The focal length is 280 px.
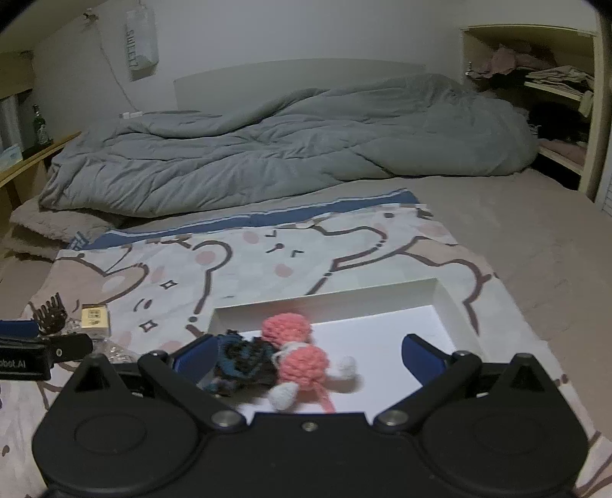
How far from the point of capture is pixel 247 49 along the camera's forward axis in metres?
0.93

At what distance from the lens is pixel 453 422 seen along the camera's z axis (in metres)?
0.05

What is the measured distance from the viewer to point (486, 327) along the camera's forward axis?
336 mm

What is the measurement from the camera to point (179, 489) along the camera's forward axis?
0.110 ft

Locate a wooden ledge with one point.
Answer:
(26, 166)

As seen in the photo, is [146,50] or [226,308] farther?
[146,50]

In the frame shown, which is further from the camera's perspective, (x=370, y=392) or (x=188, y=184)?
(x=188, y=184)

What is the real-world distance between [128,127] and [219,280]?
0.81 metres

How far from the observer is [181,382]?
0.07m

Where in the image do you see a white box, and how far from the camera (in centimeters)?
[444,303], 35.4 centimeters

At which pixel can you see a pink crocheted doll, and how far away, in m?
[306, 360], 0.283 m

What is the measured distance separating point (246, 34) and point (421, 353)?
4.330 feet

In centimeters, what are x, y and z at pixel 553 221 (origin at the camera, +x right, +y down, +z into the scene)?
(64.0, -11.7, 54.7)

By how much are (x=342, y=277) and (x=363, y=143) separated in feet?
1.65

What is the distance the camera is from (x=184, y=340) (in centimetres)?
37.7

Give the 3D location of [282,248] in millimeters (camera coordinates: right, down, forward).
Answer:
(-59, -35, 550)

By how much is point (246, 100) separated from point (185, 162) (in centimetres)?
50.4

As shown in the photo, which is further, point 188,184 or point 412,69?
point 412,69

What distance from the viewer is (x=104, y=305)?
0.45 m

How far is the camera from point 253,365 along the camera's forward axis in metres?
0.29
